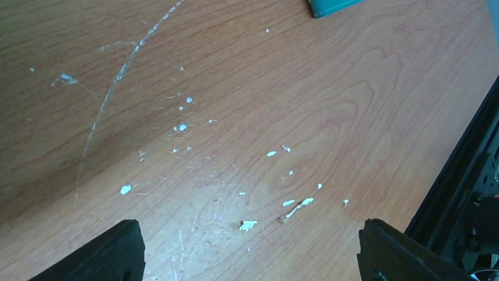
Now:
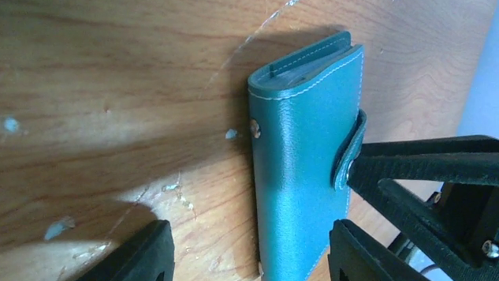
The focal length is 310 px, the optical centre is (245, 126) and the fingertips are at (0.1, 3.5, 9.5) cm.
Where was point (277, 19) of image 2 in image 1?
[113, 96]
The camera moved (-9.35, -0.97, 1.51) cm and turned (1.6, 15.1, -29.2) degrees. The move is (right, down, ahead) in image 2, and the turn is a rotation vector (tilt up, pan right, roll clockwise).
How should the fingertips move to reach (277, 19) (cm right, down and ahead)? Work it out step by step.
In image 1: (113, 96)
Lens distortion: small
Without the rotation = (113, 96) rotated by (-1.6, -15.1, 29.2) degrees = (43, 9)
Parallax in x = 43 - 277 = -234 px
Pixels from centre = 43 - 245 = -202 px
Depth = (focal length * move right - pixels from centre * move ahead) / parallax = (310 * (-9.35) - (-202) * 1.51) / (-234) = (-2898.5 - (-305.02)) / (-234) = -2593.48 / (-234) = 11.1 cm
Right of the camera = (x - centre x) * depth / focal length = (277 - 245) * 11.1 / 310 = 1.1 cm
Down from the camera = (y - centre y) * depth / focal length = (19 - 126) * 11.1 / 310 = -3.8 cm
From the fingertips = (right, down, depth) - fingertips = (1.1, -3.8, 11.1) - (0.1, 3.5, 9.5) = (1.0, -7.3, 1.6) cm
Would the fingertips close on that exact spot? no
